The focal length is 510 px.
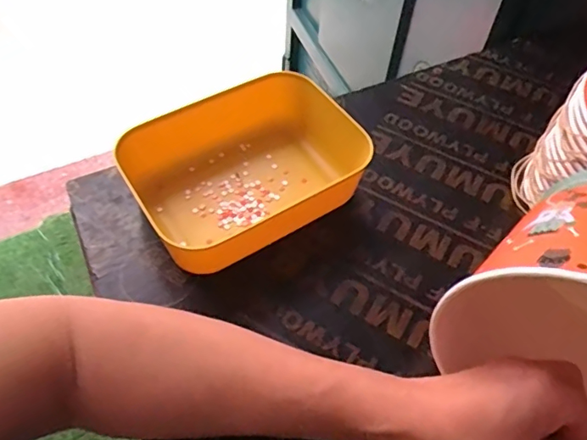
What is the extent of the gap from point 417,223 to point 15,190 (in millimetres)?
1467

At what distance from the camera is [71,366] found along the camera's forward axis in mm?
285

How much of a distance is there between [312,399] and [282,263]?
0.140 meters

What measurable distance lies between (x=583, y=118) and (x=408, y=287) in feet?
0.600

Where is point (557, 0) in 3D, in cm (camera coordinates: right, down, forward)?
(30.3, -25.3, 58.8)

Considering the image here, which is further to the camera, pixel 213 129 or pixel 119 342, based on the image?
pixel 213 129

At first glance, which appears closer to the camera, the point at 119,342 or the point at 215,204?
the point at 119,342

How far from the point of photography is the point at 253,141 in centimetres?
48.8

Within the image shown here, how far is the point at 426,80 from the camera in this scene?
564 millimetres

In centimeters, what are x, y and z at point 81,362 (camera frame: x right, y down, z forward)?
(-12.0, 8.0, 28.5)

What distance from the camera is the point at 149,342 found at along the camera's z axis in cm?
30.0

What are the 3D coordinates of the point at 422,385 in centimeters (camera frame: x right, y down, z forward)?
(7.5, 9.6, 30.1)

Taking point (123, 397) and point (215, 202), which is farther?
point (215, 202)

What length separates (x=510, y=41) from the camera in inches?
24.46

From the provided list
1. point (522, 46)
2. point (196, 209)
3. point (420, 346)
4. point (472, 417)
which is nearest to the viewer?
point (472, 417)

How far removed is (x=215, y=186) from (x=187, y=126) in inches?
2.29

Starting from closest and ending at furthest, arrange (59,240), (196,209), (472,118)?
(196,209) < (472,118) < (59,240)

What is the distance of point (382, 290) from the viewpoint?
1.339 ft

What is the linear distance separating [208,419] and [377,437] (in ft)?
0.325

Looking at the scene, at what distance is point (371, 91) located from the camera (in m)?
0.557

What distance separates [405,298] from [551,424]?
0.463 ft

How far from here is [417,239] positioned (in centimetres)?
43.9

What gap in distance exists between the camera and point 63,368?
28.4cm
